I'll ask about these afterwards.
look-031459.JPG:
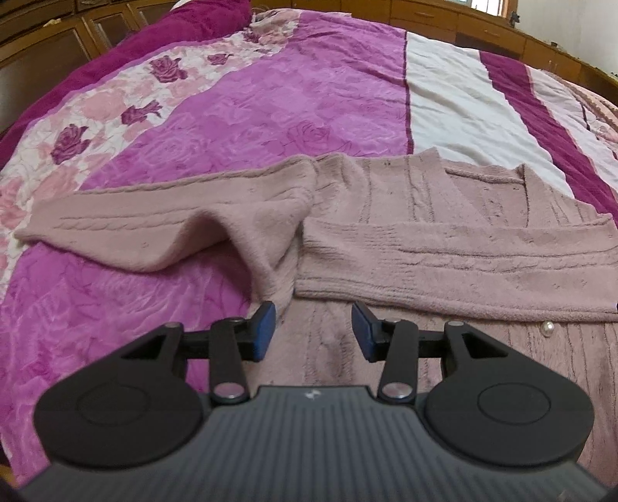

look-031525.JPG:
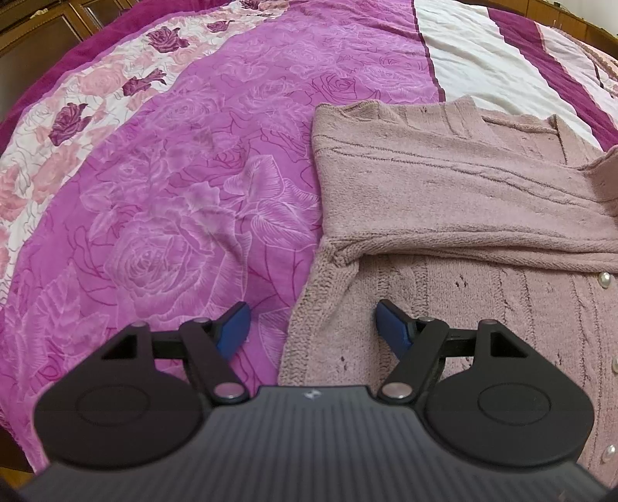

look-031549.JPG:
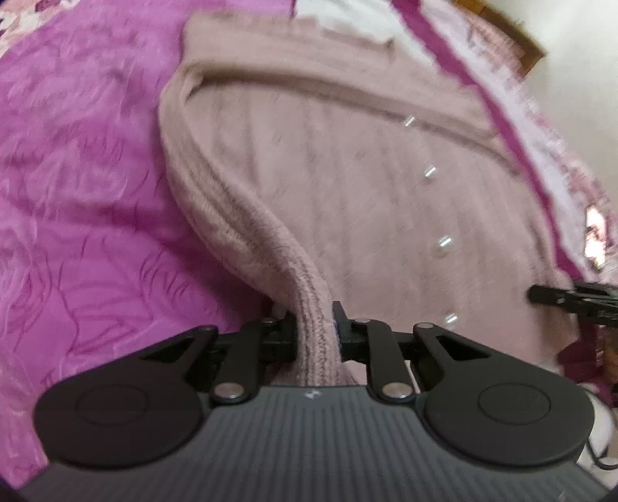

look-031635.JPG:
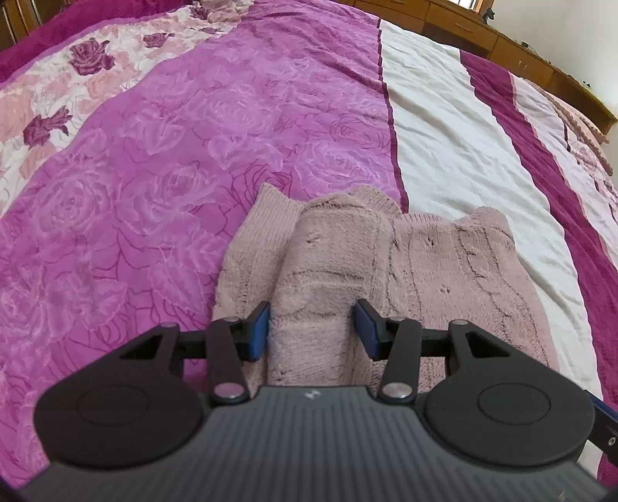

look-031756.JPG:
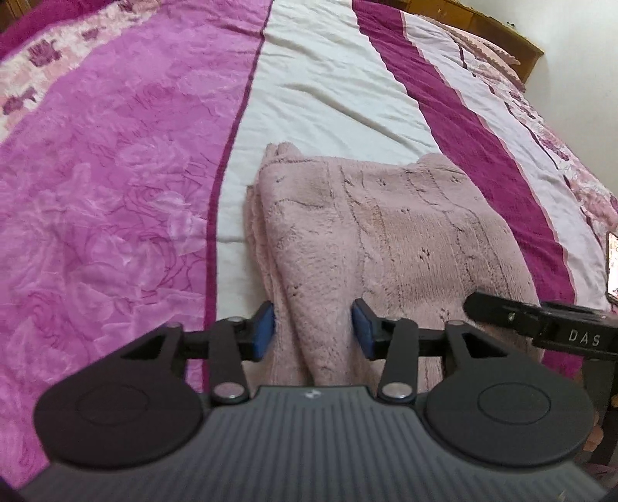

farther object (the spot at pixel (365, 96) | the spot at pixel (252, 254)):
the spot at pixel (365, 96)
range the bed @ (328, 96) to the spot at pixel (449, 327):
0.39 m
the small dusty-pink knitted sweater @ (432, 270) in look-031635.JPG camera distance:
0.17 m
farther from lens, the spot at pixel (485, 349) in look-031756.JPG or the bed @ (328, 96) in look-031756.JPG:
the bed @ (328, 96) in look-031756.JPG
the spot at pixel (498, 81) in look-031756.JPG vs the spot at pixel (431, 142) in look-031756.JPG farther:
the spot at pixel (498, 81) in look-031756.JPG
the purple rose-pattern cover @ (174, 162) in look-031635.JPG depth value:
0.25 m
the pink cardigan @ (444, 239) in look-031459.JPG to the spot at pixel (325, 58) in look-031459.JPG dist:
0.68 m
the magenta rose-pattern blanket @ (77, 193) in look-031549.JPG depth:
0.13 m
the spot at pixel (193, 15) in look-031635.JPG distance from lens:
0.68 m
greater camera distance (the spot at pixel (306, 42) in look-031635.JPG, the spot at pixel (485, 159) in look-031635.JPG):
the spot at pixel (306, 42) in look-031635.JPG
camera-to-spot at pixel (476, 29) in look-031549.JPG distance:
0.81 m
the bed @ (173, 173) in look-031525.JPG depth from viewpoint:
0.23 m
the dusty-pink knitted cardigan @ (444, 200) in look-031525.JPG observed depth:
0.18 m
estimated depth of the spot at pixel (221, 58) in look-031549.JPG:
0.20 m
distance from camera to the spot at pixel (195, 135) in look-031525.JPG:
0.27 m
